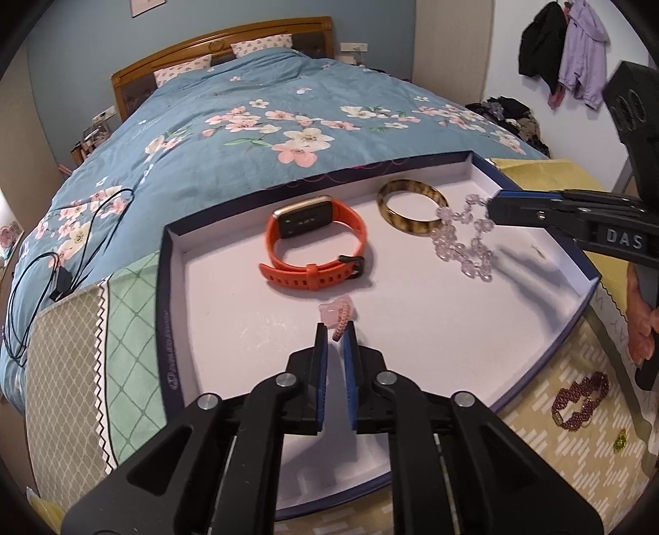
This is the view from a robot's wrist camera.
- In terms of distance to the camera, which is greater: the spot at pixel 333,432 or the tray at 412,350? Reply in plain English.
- Between the spot at pixel 333,432 and the tray at 412,350, the object deeper in the scene is the tray at 412,350.
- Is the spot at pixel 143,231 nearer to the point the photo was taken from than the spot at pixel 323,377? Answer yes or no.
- no
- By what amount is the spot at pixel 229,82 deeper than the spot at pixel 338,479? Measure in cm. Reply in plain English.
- Relative to the spot at pixel 338,479, the spot at pixel 229,82 is further back by 92.6 cm.
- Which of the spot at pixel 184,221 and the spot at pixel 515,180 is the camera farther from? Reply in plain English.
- Checking the spot at pixel 184,221 against the spot at pixel 515,180, the farther from the camera turns out to be the spot at pixel 515,180.
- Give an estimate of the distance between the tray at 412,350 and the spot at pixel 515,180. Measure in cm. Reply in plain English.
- Between the tray at 412,350 and the spot at pixel 515,180, the distance is 26.2 cm.
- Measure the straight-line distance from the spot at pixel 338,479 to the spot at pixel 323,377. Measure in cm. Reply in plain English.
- The segment joining the spot at pixel 338,479 and the spot at pixel 323,377 has a length of 6.1 cm.
